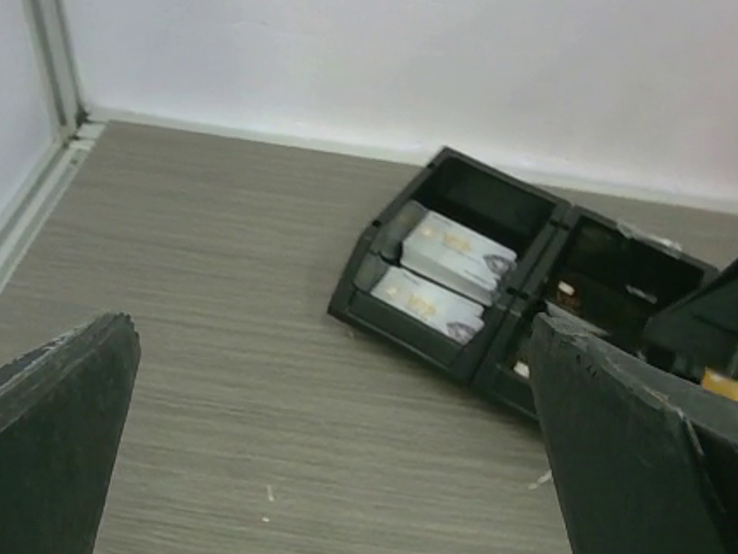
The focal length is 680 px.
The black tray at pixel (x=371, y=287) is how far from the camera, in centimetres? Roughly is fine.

55

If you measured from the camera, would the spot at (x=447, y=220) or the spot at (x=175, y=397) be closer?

spot at (x=175, y=397)

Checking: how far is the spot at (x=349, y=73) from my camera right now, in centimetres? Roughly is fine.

66

